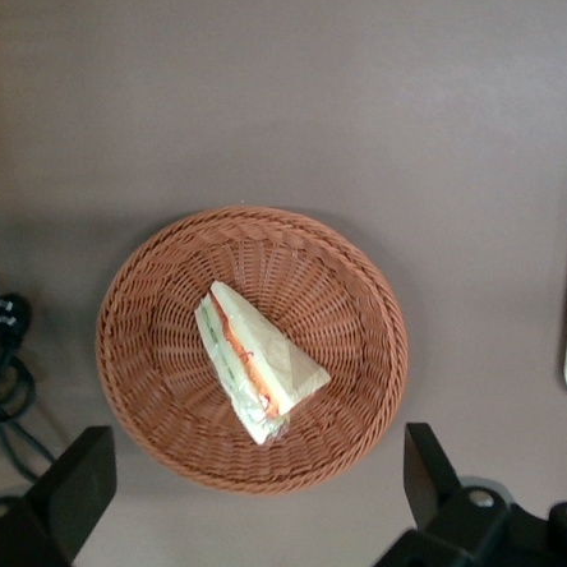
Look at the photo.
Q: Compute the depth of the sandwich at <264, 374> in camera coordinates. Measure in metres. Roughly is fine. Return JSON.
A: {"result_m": 0.41}
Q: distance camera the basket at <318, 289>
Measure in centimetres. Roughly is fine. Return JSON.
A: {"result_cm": 49}
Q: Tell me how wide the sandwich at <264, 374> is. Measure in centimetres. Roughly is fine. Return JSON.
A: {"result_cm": 7}
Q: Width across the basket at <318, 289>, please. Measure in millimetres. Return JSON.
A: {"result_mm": 291}
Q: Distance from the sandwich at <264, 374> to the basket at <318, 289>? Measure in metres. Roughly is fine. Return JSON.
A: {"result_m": 0.11}
